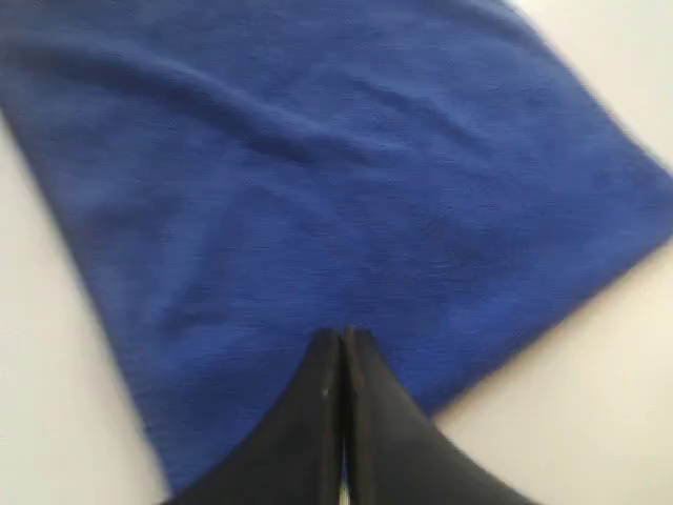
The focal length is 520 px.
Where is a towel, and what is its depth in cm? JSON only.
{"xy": [317, 158], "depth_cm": 25.7}
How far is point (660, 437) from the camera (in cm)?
24.3
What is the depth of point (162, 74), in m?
0.264
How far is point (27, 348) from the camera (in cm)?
21.2
